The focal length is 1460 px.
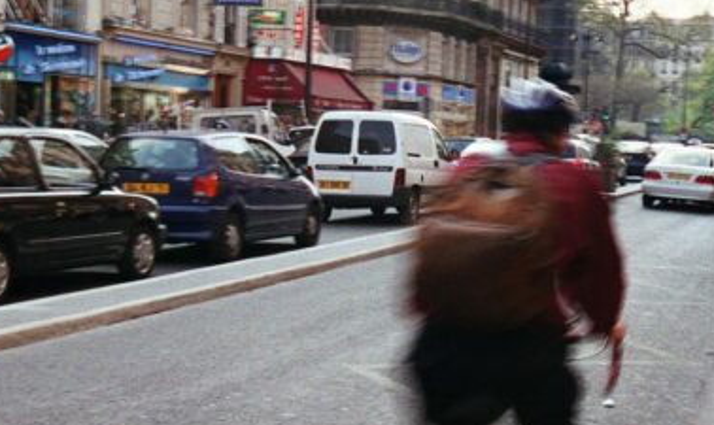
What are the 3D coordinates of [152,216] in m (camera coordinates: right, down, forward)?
(-2.09, 0.04, 15.13)

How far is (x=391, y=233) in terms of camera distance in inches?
856

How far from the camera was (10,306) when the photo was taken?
11.2m

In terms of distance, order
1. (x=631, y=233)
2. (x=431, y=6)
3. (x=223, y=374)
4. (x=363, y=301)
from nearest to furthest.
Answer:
(x=223, y=374), (x=363, y=301), (x=631, y=233), (x=431, y=6)

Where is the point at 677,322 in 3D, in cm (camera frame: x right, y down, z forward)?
(277, 95, 1246)

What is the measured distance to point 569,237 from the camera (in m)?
3.69

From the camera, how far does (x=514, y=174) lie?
142 inches

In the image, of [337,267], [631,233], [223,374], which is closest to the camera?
[223,374]

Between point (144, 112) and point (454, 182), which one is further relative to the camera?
point (144, 112)

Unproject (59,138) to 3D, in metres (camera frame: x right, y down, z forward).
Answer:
(-2.74, -0.67, 13.77)

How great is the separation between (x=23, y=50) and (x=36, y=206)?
2322cm

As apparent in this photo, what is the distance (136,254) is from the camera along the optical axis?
14792 millimetres

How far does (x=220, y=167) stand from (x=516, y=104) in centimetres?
1384

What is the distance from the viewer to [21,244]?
12889mm

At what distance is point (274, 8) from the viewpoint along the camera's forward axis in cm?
4997

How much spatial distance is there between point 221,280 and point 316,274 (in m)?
1.98

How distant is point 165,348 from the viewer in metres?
9.97

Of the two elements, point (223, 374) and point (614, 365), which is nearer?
point (614, 365)

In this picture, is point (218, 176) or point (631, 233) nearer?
point (218, 176)

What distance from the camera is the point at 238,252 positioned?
1781 cm

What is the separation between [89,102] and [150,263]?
2366 cm

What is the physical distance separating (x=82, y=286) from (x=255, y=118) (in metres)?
18.7

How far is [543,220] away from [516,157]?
262 mm
